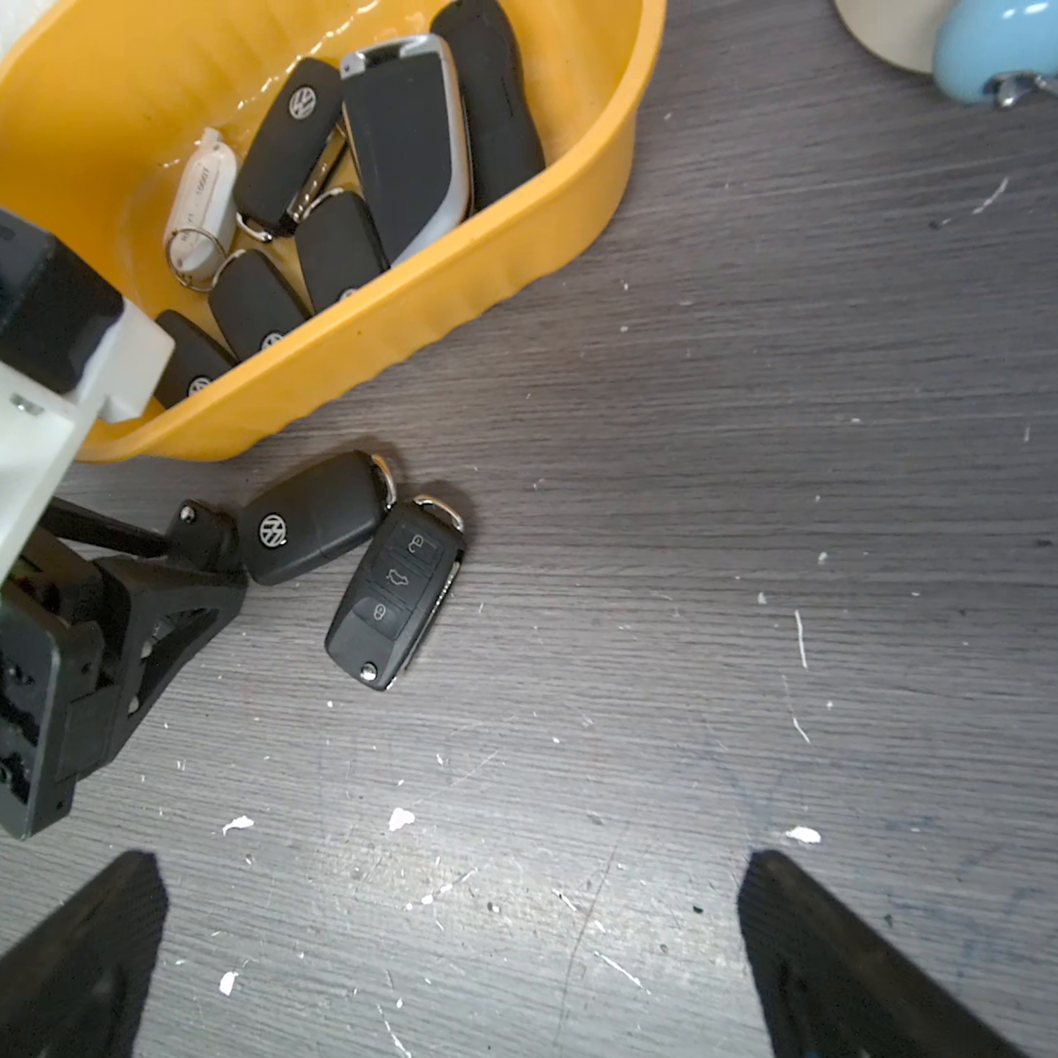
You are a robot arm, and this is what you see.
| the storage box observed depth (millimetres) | 182 |
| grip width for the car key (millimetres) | 36 |
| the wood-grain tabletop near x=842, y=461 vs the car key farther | car key |
